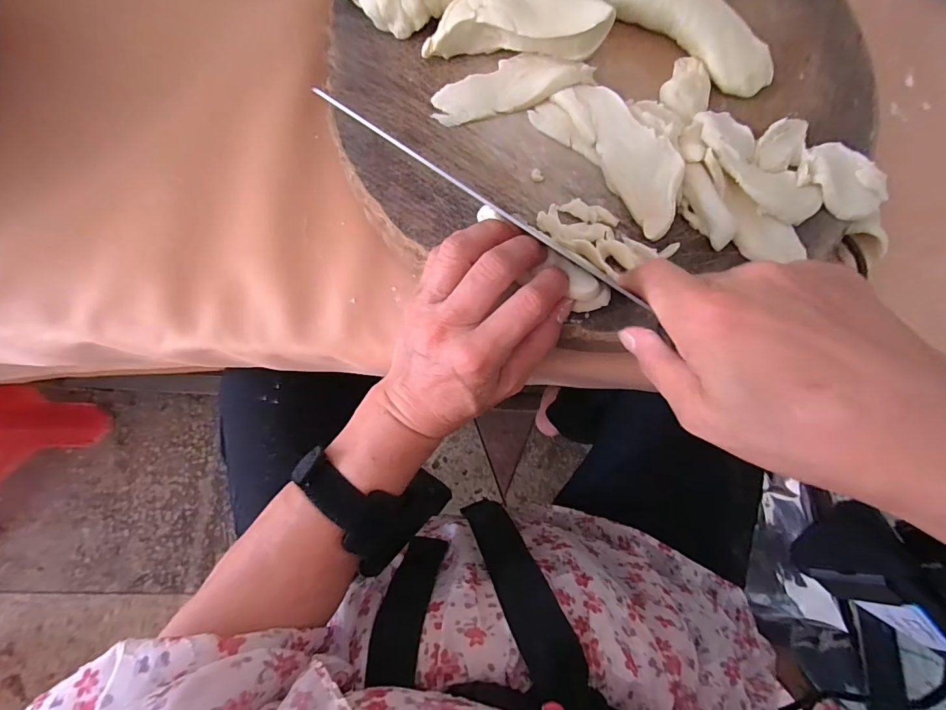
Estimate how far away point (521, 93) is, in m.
0.259
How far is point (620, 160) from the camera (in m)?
0.252
